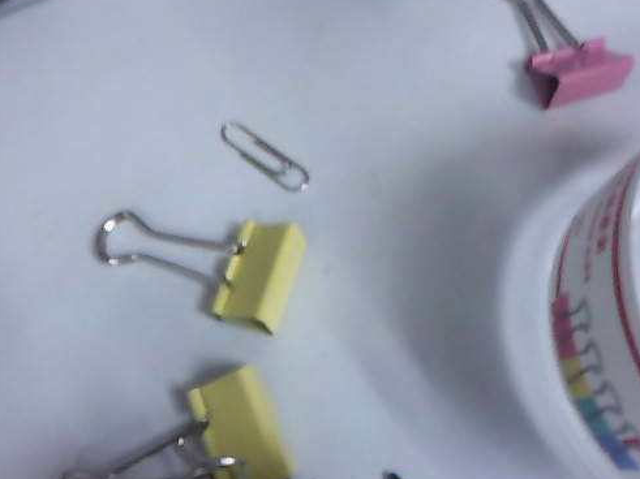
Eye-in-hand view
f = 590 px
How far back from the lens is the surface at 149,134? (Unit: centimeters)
Approx. 16 centimeters
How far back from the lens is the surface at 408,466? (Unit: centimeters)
Approx. 13 centimeters
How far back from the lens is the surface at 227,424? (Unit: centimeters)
Approx. 13 centimeters
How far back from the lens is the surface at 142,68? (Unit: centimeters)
Approx. 17 centimeters
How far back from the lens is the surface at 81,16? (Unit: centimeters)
Approx. 17 centimeters
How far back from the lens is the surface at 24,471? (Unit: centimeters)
Approx. 13 centimeters
